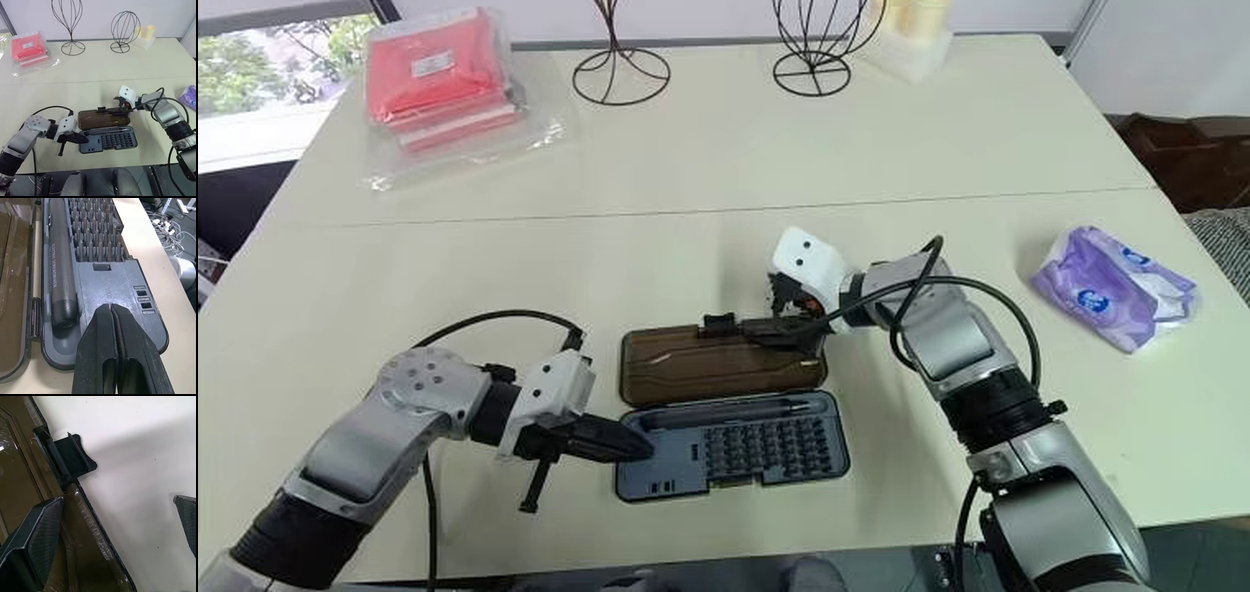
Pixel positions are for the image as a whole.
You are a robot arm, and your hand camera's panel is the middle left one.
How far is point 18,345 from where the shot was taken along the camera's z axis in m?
0.094

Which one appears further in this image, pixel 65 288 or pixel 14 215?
pixel 14 215

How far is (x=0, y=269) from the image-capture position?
0.391ft

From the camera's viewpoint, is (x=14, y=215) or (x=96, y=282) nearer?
(x=96, y=282)

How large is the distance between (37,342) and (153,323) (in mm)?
73

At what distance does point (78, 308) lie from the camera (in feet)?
0.327

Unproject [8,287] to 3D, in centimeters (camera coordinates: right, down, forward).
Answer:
(-6.4, -0.6, 11.3)

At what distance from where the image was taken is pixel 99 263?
0.125 metres

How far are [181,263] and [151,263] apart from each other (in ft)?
0.623

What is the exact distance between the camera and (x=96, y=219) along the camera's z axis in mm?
156

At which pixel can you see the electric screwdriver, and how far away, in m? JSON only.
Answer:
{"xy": [62, 279], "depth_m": 0.104}

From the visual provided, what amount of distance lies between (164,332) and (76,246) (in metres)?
0.097

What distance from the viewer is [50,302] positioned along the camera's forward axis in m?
0.100

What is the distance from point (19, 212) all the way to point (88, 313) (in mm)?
134

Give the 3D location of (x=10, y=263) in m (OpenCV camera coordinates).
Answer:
(-0.069, -0.025, 0.124)

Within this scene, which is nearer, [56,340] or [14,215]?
[56,340]

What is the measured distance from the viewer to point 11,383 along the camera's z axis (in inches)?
3.29

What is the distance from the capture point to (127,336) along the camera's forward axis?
2.59 inches
